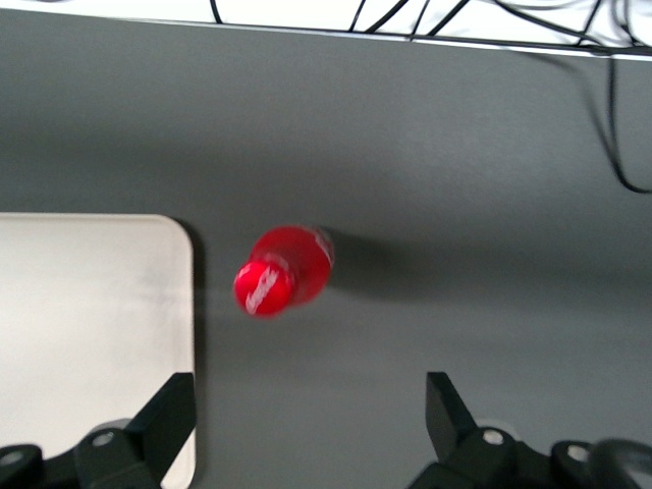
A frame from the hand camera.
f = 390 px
**how far from the bottle at x=286, y=270 are the gripper tips right now
[cm] Round it.**
Around 6 cm.

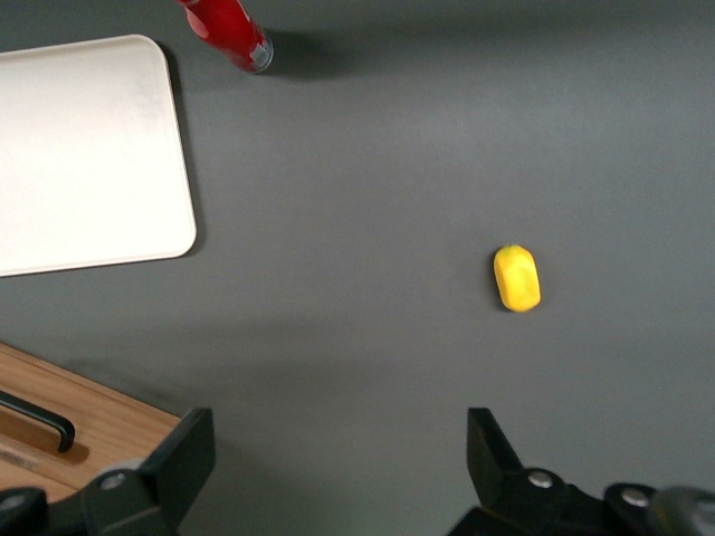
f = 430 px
**how far from the bottle at x=221, y=22 are the gripper tips right now
[cm] Round it.**
Around 37 cm.

